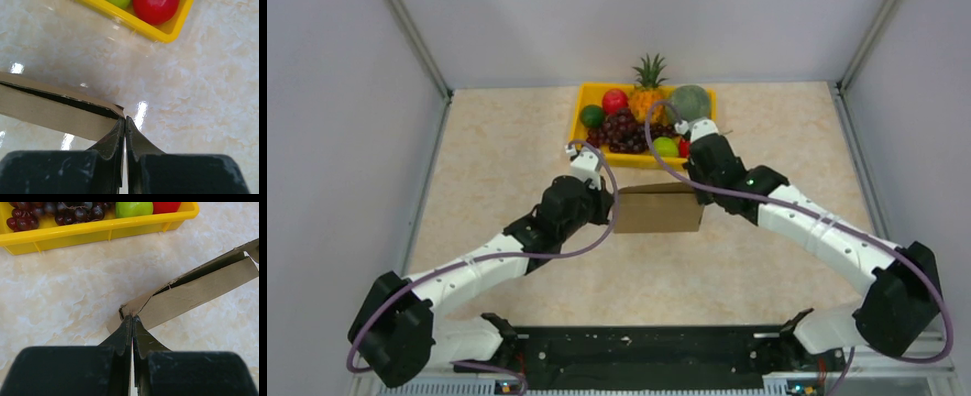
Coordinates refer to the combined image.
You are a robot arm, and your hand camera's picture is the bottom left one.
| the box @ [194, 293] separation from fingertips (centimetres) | 7.6 |
